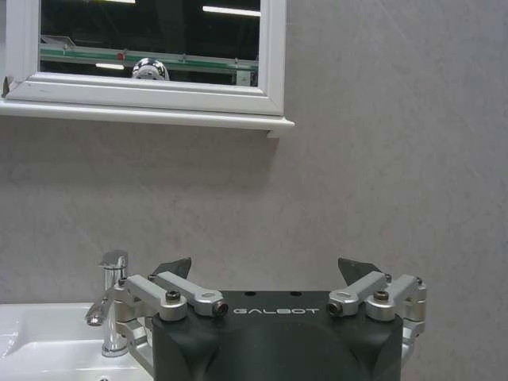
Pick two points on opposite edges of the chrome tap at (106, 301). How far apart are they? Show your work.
Real size: about 19.5 cm
Endpoints: (106, 253), (106, 355)
Size in the image = 355 - 253 = 102 px
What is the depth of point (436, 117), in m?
0.74
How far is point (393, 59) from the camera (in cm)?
72.2
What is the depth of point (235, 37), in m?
0.59
